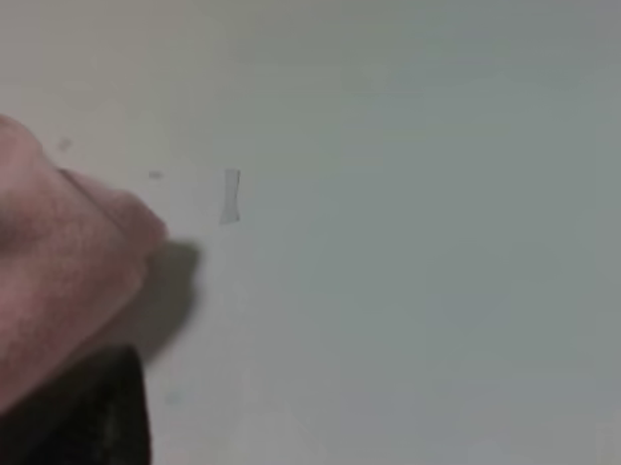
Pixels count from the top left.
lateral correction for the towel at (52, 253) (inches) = 6 to the left
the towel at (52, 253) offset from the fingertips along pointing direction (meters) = 0.21
